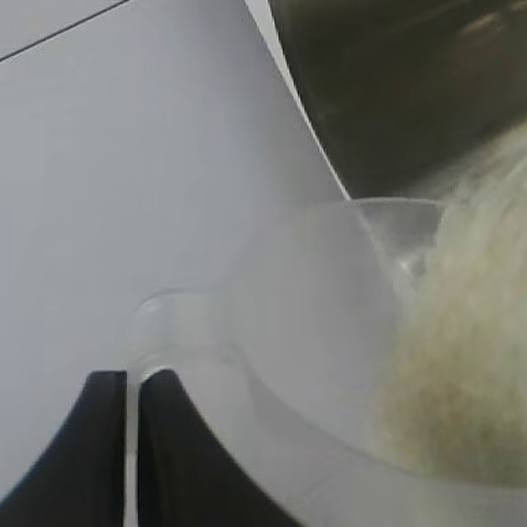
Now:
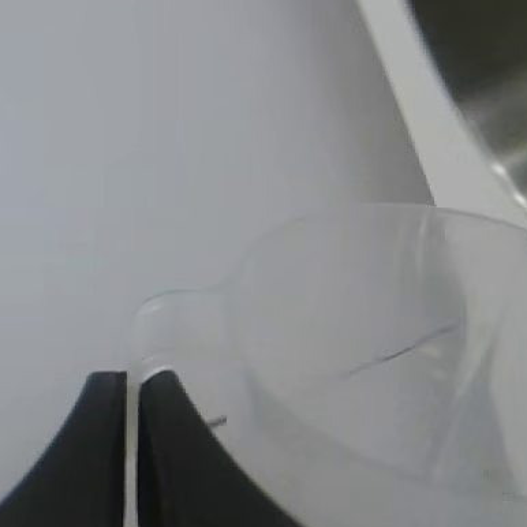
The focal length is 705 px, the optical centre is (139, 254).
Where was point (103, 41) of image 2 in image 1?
[53, 208]
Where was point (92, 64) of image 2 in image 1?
[47, 230]
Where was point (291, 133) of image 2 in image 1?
[242, 257]
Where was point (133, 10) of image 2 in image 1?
[76, 176]
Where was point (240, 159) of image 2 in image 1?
[200, 289]
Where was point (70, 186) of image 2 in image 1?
[44, 345]
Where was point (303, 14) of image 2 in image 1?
[230, 151]
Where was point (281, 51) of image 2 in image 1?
[217, 186]
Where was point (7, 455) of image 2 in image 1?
out of view
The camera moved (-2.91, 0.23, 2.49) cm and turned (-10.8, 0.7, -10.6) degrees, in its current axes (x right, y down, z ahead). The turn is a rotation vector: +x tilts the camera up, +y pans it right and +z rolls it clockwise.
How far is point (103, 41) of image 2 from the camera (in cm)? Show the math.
Same point in image 1: (53, 208)
Lens distortion: small
Without the rotation = (53, 208) rotated by (10.8, -0.7, 10.6) degrees = (64, 55)
Parallax in x = 64 − 103 = -39 px
Pixels from centre = 64 − 139 = -75 px
Depth = (focal length × move right − pixels from centre × move ahead) / parallax = (705 × (-2.91) − (-75) × 2.49) / (-39) = (-2051.55 − (-186.75)) / (-39) = -1864.8 / (-39) = 47.8 cm
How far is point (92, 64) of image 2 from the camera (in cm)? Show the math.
Same point in image 1: (47, 230)
Lens distortion: small
Without the rotation = (47, 230) rotated by (10.8, -0.7, 10.6) degrees = (54, 77)
Parallax in x = 54 − 92 = -38 px
Pixels from centre = 54 − 139 = -85 px
Depth = (focal length × move right − pixels from centre × move ahead) / parallax = (705 × (-2.91) − (-85) × 2.49) / (-38) = (-2051.55 − (-211.65)) / (-38) = -1839.9 / (-38) = 48.4 cm
